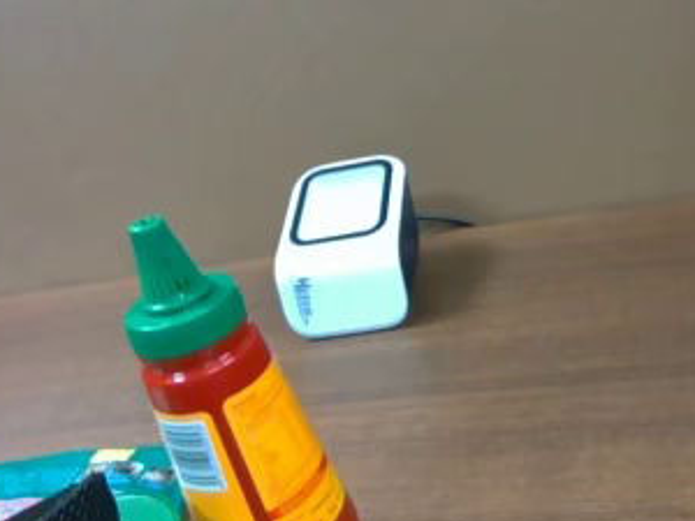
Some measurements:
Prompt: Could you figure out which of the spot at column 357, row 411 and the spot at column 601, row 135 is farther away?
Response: Looking at the spot at column 357, row 411 and the spot at column 601, row 135, the one further back is the spot at column 601, row 135.

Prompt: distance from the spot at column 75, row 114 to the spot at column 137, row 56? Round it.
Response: The Euclidean distance from the spot at column 75, row 114 to the spot at column 137, row 56 measures 0.09 meters.

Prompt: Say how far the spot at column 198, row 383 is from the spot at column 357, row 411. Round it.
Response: distance from the spot at column 198, row 383 to the spot at column 357, row 411 is roughly 0.20 meters

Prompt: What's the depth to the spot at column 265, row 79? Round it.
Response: Along the camera's viewing axis, the spot at column 265, row 79 is 0.63 meters out.

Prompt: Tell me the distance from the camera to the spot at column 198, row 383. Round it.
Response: The spot at column 198, row 383 appears at a camera distance of 0.26 meters.

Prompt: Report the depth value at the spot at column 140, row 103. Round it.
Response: The estimated depth of the spot at column 140, row 103 from the camera is 0.67 meters.

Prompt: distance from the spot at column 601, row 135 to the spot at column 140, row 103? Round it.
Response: The spot at column 140, row 103 lies at a distance from the spot at column 601, row 135 of about 0.38 meters.

